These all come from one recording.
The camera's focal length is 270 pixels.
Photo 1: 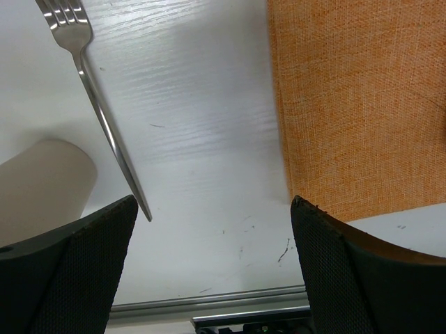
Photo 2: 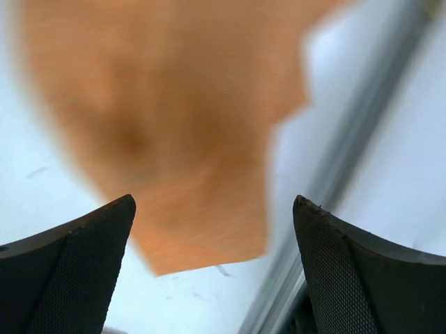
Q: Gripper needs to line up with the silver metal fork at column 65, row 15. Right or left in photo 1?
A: left
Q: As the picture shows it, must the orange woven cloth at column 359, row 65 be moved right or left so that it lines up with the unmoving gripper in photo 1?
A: left
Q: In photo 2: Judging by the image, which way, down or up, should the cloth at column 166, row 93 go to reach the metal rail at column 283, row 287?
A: down
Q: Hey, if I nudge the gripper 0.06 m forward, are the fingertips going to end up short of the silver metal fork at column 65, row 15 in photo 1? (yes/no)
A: yes
